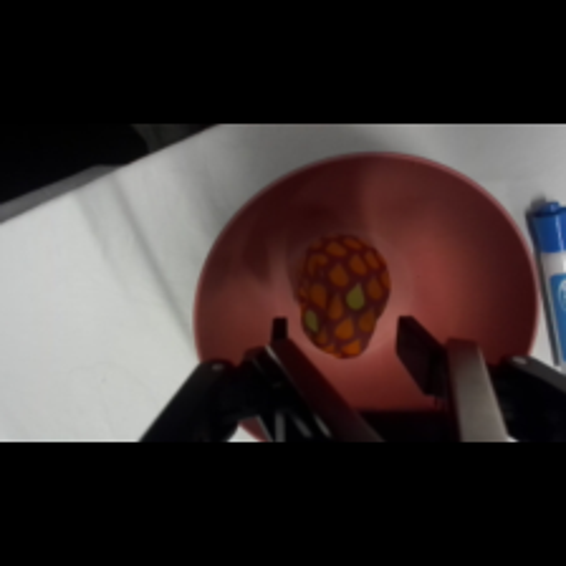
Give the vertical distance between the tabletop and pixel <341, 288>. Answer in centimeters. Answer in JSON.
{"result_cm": 5.9}
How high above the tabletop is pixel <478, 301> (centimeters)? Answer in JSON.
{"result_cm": 3.4}
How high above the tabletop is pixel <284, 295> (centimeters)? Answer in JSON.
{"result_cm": 0.0}
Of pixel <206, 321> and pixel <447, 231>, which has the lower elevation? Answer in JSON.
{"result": "pixel <447, 231>"}
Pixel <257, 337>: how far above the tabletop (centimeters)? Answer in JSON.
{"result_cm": 2.0}
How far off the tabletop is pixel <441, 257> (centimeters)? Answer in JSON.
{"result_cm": 1.8}
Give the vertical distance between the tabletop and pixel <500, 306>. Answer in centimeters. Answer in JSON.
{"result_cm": 4.5}
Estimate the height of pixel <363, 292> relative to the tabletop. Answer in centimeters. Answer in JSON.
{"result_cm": 5.6}
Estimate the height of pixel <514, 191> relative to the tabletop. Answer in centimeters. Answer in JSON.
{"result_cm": 0.0}
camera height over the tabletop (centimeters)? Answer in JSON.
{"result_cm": 20.4}
